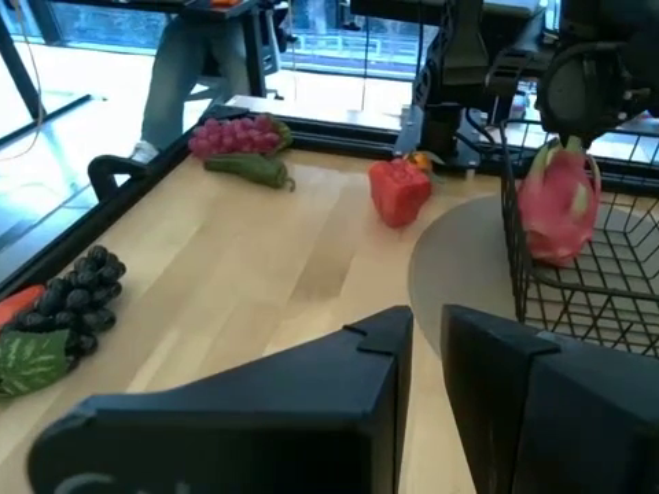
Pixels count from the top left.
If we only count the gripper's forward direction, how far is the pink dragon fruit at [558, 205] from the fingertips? 0.345 meters
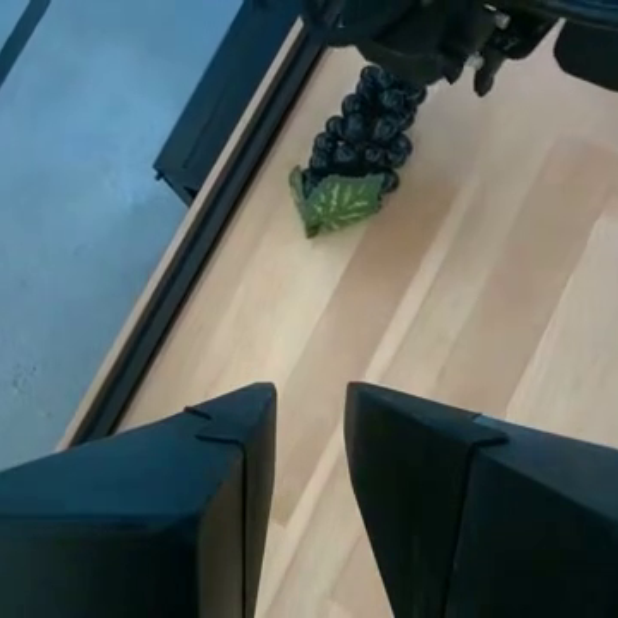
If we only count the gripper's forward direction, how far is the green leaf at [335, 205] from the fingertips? 0.293 meters
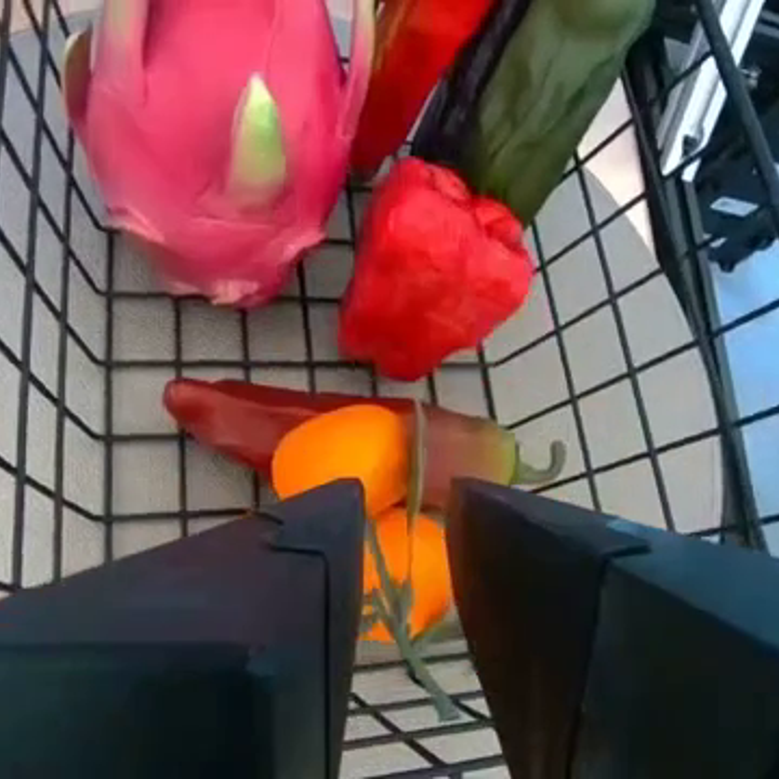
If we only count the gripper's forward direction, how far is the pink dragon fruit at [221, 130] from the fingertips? 0.125 meters
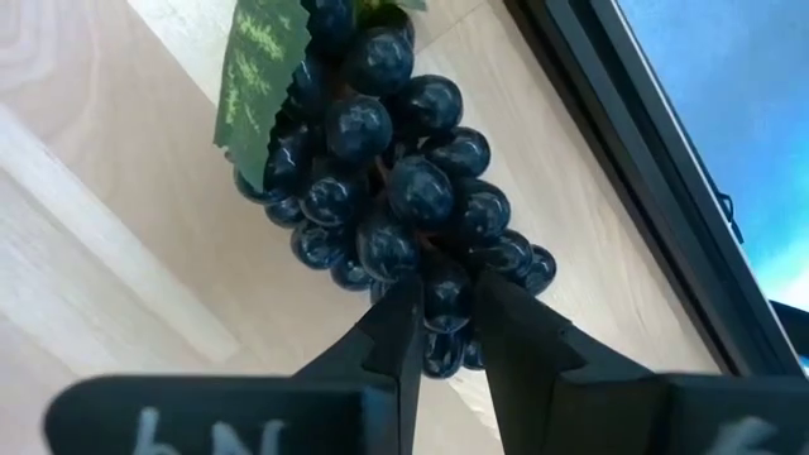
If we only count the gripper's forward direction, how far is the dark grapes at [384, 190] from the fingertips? 0.013 meters
